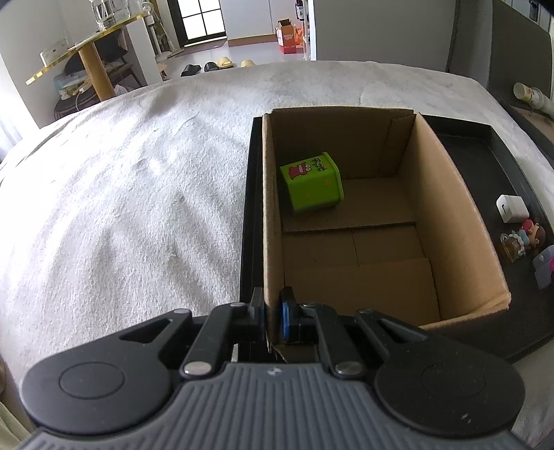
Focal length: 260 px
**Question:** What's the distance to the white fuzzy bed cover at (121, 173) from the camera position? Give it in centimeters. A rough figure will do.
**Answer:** Looks like 36 centimeters.

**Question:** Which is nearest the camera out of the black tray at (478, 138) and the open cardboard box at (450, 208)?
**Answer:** Closer: the open cardboard box

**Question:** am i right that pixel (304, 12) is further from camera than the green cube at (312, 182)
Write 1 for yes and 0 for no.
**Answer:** 1

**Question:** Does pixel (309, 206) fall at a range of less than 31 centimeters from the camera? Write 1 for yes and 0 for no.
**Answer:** 1

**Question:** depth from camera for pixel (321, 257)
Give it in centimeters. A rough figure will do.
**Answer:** 22 centimeters from the camera.

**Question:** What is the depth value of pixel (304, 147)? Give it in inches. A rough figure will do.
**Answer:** Roughly 9 inches.

